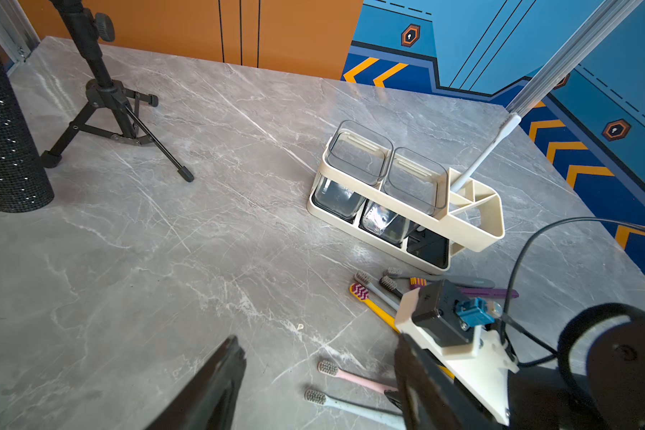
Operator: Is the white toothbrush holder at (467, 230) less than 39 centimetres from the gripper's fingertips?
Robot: Yes
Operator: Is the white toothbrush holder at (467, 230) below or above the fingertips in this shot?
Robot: Above
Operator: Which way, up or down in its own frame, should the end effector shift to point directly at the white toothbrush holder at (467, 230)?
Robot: down
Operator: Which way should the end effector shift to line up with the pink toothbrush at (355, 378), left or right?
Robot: right
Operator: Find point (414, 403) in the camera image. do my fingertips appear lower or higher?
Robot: Higher
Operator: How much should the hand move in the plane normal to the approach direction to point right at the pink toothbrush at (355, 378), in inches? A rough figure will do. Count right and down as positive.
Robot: (2, 7)
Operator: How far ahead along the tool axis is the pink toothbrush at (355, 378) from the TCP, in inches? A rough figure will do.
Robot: 4
